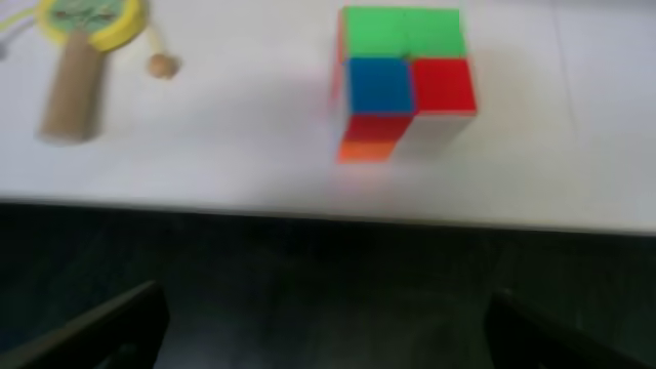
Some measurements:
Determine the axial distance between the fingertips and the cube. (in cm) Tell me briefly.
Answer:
Approximately 5.2 cm.
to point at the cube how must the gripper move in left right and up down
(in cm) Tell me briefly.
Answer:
2.7 cm right and 5.0 cm up, then it's aligned.
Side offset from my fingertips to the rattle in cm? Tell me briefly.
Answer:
Close to 12.3 cm left.
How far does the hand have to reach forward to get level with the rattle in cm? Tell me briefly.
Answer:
10.1 cm along the approach axis.
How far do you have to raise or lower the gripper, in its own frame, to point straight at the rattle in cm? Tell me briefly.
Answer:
You need 5.3 cm up.
